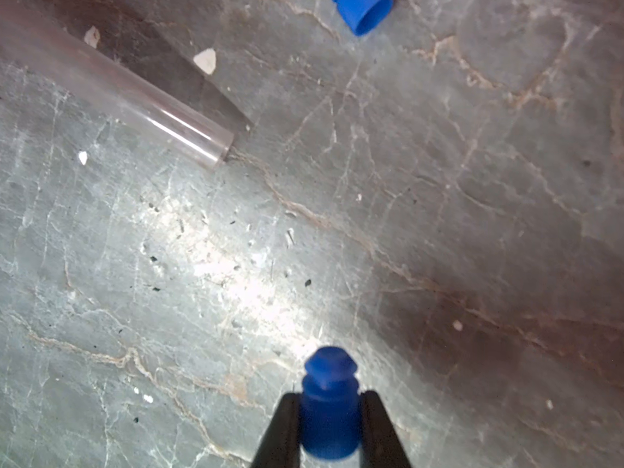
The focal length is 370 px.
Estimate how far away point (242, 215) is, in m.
0.14
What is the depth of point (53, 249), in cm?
15.5
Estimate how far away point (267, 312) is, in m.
0.14
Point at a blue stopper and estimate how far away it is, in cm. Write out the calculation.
Position in the image: (329, 410)
Edge pixels: (300, 403), (359, 403)
Apparent size = 359 − 300 = 59 px
Real size ≈ 1.4 cm
Depth = focal length × real size ÷ apparent size = 370 × 1.4 ÷ 59 = 8.8 cm
